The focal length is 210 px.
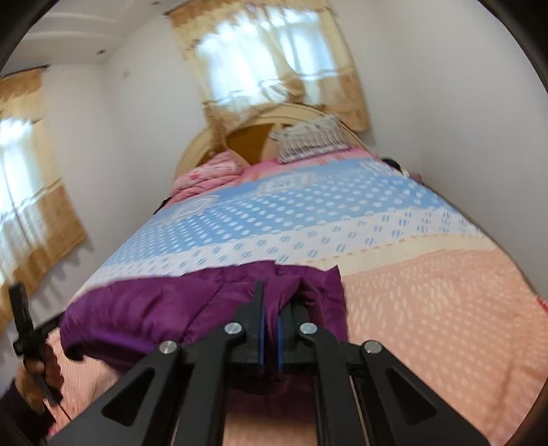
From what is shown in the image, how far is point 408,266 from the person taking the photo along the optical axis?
0.340 m

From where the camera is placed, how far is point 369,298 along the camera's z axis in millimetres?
320

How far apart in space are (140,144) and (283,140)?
1.636 m

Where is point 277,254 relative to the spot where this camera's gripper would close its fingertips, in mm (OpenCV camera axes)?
(23, 15, 402)

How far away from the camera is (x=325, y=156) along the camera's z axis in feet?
4.513

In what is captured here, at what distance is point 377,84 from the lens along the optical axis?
4.288ft

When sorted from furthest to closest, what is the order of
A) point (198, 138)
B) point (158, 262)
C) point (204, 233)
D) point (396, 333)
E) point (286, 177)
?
1. point (198, 138)
2. point (286, 177)
3. point (204, 233)
4. point (158, 262)
5. point (396, 333)

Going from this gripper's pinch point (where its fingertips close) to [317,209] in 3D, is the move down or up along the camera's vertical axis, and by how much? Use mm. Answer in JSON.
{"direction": "up", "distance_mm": 120}

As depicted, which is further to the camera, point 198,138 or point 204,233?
point 198,138

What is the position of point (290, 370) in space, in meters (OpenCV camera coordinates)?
(0.008, 0.049, 0.065)

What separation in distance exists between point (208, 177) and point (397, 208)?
51.85 inches

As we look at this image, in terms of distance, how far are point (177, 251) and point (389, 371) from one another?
76.9 centimetres

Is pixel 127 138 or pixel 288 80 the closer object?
pixel 288 80

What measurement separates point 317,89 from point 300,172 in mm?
975

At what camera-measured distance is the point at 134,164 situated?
2.044 meters

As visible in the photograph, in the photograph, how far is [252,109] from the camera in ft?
5.173

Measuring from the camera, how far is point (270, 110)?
158.3cm

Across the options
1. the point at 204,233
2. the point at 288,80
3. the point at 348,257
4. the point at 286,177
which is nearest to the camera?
the point at 348,257

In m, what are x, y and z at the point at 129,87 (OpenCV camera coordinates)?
(-1.584, -1.680, 1.578)

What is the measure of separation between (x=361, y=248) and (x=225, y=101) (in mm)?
1750

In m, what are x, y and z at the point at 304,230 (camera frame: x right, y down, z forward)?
(0.107, -0.012, 0.594)

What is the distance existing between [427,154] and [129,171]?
317.8cm

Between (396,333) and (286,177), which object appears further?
(286,177)

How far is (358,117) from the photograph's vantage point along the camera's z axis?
149.1cm

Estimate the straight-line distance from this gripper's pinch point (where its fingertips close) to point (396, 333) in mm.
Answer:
241

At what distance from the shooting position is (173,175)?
2.057 metres

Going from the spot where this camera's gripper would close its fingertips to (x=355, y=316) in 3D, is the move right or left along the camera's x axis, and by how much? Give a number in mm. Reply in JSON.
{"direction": "right", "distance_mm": 141}
